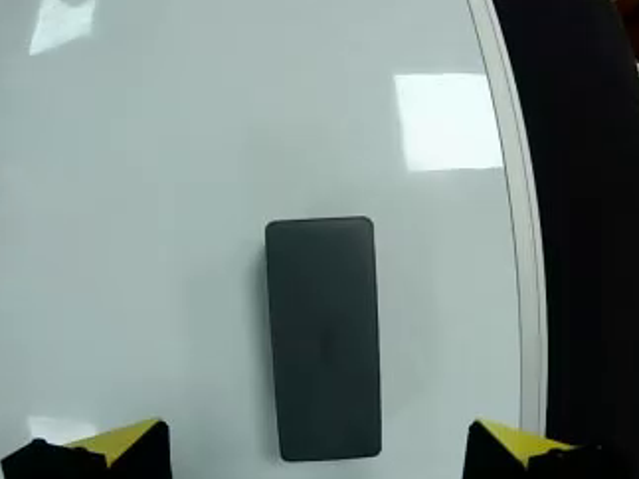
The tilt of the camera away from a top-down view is 6°.
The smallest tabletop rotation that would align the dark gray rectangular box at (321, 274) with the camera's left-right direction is 87°.
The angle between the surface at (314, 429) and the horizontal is 1°.
